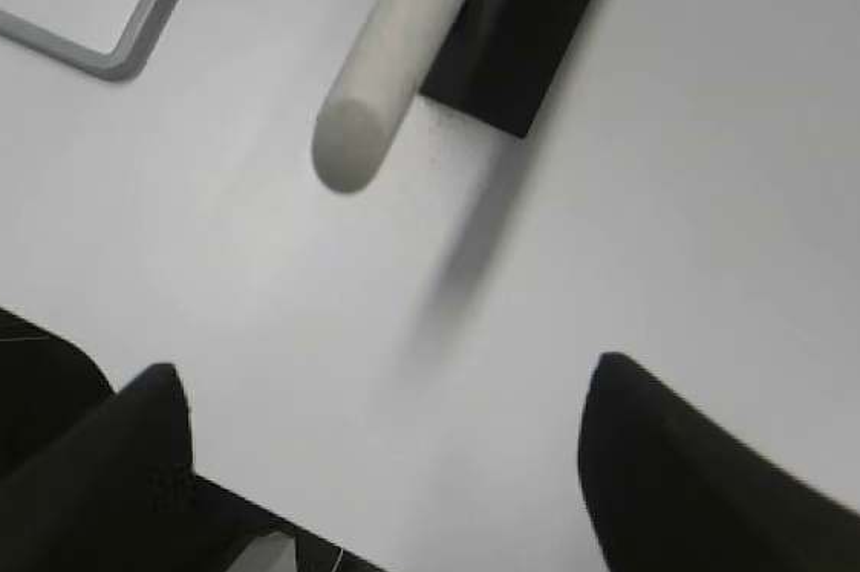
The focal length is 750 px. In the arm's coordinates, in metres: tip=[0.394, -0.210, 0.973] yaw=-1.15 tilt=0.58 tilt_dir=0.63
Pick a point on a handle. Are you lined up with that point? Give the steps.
Handle: pixel (403, 32)
Where the gripper would land: (442, 387)
Gap right in the image ≈ -0.001 m
Gap up in the image ≈ 0.086 m
Image right, in the arm's axes = (cos(yaw), sin(yaw)) = (cos(-1.15), sin(-1.15)) = (0.408, -0.913)
Image up, in the arm's axes = (-sin(yaw), cos(yaw)) = (0.913, 0.408)
Move = gap right × image right + gap up × image up = -0.001 × (0.408, -0.913) + 0.086 × (0.913, 0.408) = (0.078, 0.036) m
New position = tip + move = (0.394, -0.210) + (0.078, 0.036) = (0.472, -0.174) m
Length of the move = √(0.078² + 0.036²) = 0.086 m
Lined up (within 0.02 m)? 0.086 ≥ 0.02, so no
